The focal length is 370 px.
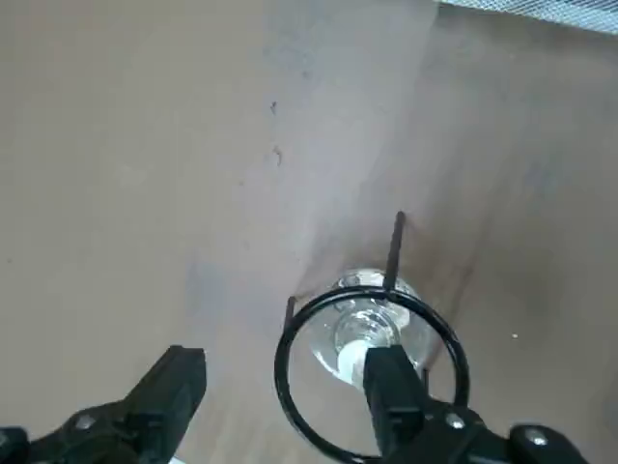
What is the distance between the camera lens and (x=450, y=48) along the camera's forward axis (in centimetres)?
24.8

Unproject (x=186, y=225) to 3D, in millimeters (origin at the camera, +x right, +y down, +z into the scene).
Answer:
(-101, -8, 300)

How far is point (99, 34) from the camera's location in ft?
0.980

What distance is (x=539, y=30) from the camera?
23.6 cm

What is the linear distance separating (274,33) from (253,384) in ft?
0.888

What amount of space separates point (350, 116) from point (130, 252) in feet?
0.692

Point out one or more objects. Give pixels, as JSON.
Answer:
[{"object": "burner", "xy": [363, 339]}, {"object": "tripod", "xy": [372, 372]}]

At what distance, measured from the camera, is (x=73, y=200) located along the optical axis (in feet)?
1.050

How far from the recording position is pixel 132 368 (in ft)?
1.068

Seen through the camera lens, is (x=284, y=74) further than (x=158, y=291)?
No

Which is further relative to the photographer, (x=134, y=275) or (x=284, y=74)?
(x=134, y=275)

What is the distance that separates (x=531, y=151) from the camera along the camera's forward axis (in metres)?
0.244

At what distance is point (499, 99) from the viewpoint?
0.245 meters

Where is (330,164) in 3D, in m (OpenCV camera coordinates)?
(0.014, -0.052, 0.272)

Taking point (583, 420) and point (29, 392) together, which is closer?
point (583, 420)

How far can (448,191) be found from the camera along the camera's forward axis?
0.257 metres

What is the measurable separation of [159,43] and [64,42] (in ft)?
0.289

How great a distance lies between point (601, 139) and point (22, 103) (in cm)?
44.5
